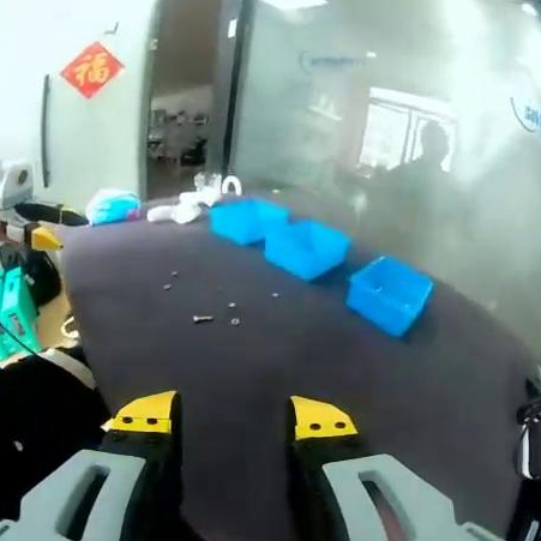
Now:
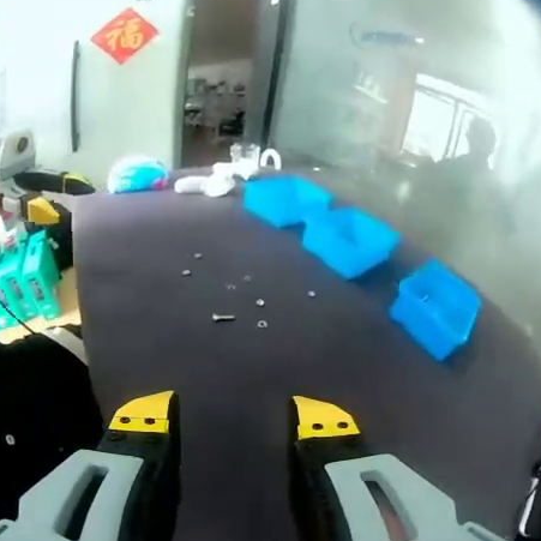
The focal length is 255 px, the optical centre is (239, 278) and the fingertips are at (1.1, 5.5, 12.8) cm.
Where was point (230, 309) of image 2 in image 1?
[208, 313]
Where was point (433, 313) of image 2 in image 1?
[386, 298]
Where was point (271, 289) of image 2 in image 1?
[241, 295]
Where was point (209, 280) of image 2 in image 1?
[186, 291]
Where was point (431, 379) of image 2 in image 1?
[391, 353]
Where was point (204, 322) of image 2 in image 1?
[186, 325]
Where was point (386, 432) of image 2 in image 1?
[363, 412]
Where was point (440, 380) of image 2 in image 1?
[400, 353]
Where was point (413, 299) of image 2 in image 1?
[366, 289]
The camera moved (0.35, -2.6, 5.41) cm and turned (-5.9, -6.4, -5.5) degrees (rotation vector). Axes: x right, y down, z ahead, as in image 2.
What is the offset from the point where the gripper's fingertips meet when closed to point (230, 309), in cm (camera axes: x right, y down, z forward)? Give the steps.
In image 1: (208, 313)
Lens distortion: small
Corrected for the turn = (208, 313) rotated by (5.9, 6.4, 5.5) degrees = (235, 285)
Shift in y = 285 - 309 = -24 px
Pixels from centre = 285 - 278 = 7 px
Depth = (focal length · move down - pixels from centre · move ahead) / shift = (255 · (-2.6) - 7 · 5.41) / (-24) = (-663 - 37.87) / (-24) = -700.87 / (-24) = 29.2 cm
Right of the camera = (x - centre x) · depth / focal length = (230 - 239) · 29.2 / 255 = -1.0 cm
Down from the camera = (y - centre y) · depth / focal length = (309 - 278) · 29.2 / 255 = 3.5 cm
Offset = (right, down, depth) - fingertips = (-1.0, 3.5, 29.2) - (1.1, 5.5, 12.8) = (-2.1, -2.0, 16.4) cm
Between the fingers? no
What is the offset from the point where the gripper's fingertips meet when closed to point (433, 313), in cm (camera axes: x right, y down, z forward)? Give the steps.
In image 1: (386, 298)
Lens distortion: too large to triangulate
Depth ≈ 25.1 cm
Right of the camera ≈ 24.4 cm
Down from the camera ≈ 4.5 cm
Offset = (right, down, depth) - fingertips = (24.4, 4.5, 25.1) - (1.1, 5.5, 12.8) = (23.3, -1.0, 12.3) cm
Between the fingers? no
